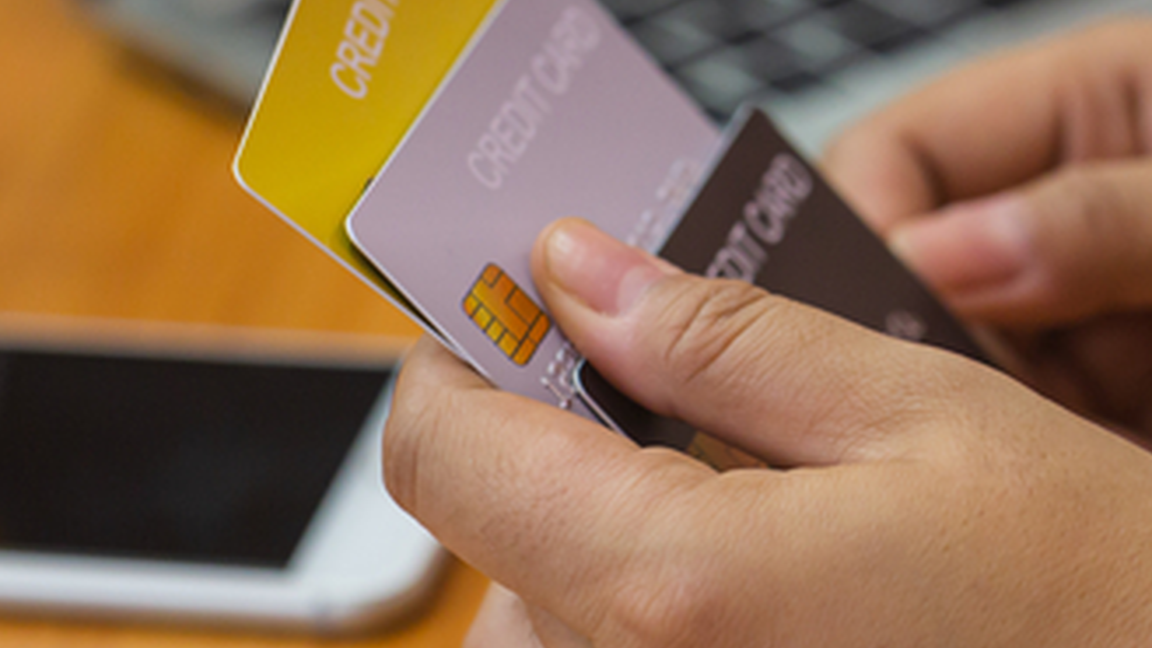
The camera sees the black credit card located at <786, 257> at a depth of five hundred eleven millimetres.
Width-wise, the black credit card located at <786, 257> comes in at forty-three millimetres.
The actual distance between the black credit card located at <786, 257> and the credit card located at <365, 47> is close to sixty-nine millimetres.
